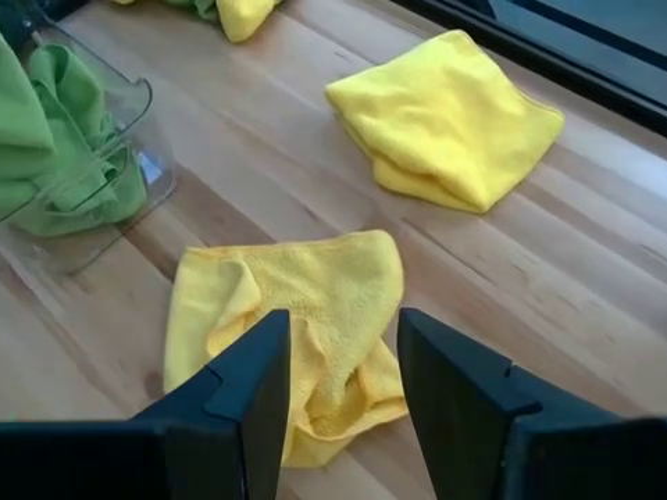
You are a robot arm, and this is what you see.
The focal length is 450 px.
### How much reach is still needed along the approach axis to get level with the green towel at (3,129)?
20.4 centimetres

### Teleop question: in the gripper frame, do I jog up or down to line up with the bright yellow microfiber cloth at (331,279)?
down

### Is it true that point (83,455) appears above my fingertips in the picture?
nope

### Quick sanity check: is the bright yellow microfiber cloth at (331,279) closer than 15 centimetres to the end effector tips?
nope

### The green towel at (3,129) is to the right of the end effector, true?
nope

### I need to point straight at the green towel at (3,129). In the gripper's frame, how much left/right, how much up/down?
left by 20.9 centimetres and up by 2.8 centimetres

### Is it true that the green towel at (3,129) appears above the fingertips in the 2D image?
yep

